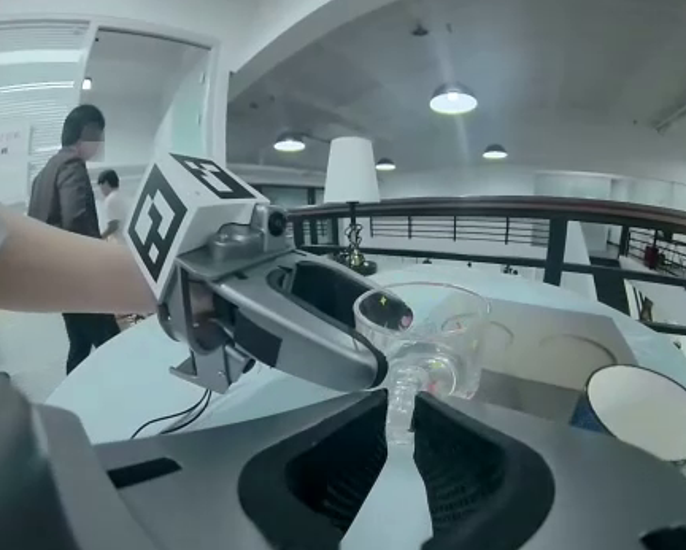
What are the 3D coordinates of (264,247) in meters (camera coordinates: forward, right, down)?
(0.168, -0.054, -0.019)

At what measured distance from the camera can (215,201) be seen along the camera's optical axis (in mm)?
139

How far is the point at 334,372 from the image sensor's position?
10.7cm

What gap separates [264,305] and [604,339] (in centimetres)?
31.3

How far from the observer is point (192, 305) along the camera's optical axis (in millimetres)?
139

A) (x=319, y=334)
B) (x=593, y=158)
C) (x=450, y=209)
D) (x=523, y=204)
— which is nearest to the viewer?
(x=319, y=334)

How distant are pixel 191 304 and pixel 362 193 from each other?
0.541 meters

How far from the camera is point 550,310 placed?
238mm

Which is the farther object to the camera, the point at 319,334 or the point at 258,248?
the point at 258,248

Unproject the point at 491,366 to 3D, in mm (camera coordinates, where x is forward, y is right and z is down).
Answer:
(170, 123, 79)

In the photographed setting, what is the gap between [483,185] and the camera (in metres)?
4.807

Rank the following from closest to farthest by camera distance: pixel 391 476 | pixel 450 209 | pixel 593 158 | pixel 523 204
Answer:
pixel 391 476, pixel 523 204, pixel 450 209, pixel 593 158

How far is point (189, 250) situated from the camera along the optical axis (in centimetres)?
13.4

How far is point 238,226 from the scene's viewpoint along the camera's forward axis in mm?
156

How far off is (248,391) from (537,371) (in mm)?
288

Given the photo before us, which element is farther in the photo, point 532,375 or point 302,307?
point 532,375

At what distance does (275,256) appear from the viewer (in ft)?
0.565

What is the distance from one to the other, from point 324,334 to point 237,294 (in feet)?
0.162

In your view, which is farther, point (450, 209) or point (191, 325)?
point (450, 209)

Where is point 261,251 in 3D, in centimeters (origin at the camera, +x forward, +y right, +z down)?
(16.5, -5.6, -1.5)

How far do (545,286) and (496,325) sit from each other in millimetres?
366

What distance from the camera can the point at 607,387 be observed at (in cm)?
7.3

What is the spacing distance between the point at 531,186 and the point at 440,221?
7.986 ft
